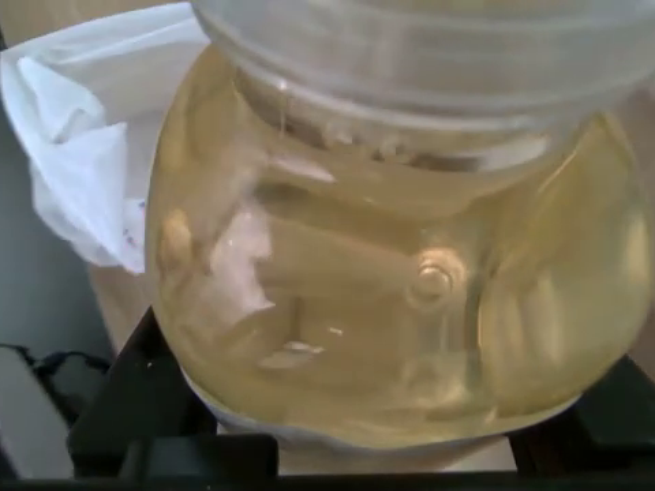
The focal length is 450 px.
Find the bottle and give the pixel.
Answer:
(397, 259)

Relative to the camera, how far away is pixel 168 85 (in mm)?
398

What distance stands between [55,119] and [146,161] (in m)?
0.08

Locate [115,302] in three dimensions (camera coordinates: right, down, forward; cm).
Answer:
(-19.4, 5.2, 39.5)

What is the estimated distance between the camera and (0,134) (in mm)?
1234

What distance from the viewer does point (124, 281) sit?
0.41m

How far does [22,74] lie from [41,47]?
0.03 meters

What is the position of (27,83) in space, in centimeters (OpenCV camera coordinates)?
(-25.6, -13.8, 36.4)

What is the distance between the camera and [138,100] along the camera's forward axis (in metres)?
0.39

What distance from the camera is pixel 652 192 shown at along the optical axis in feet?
1.20

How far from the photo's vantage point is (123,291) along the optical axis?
40.1cm

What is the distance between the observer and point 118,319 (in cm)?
38.8

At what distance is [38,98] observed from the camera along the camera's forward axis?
1.174ft
